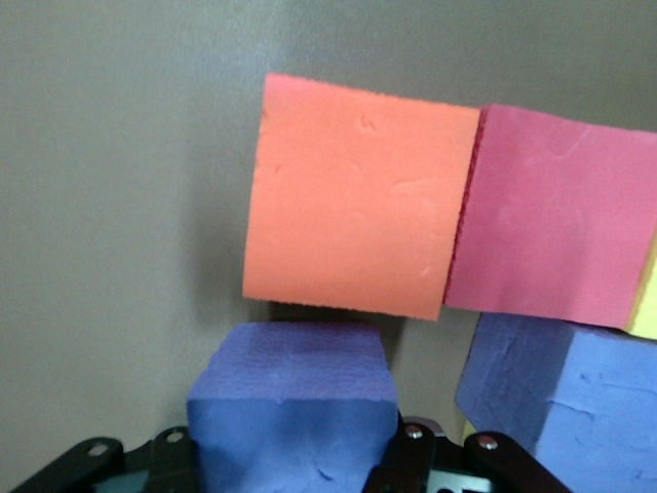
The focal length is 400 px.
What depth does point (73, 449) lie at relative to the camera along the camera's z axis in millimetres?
103

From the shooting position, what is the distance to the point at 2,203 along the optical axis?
6.36 inches

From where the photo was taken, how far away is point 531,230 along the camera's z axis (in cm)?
11.0

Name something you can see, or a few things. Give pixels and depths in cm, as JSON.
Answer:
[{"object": "orange block", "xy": [354, 200], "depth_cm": 10.6}, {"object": "purple block", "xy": [293, 412], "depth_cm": 10.4}]

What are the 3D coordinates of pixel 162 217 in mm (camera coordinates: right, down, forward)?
(-71, -13, 167)

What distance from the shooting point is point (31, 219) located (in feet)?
0.536

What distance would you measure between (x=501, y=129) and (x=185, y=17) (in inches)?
4.97

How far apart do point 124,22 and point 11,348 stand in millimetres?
146

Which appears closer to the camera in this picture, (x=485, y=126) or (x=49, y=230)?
(x=485, y=126)

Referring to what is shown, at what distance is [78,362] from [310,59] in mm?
166

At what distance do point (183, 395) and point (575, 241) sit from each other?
0.558 ft

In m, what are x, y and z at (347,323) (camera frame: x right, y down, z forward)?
(0.007, 0.031, 0.164)

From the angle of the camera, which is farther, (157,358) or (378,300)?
(157,358)

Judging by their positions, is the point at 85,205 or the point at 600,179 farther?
the point at 85,205

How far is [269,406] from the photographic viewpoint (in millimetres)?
103

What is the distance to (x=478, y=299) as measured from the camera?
11.4 cm

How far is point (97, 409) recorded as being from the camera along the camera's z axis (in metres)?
0.182

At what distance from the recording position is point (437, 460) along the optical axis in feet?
0.343
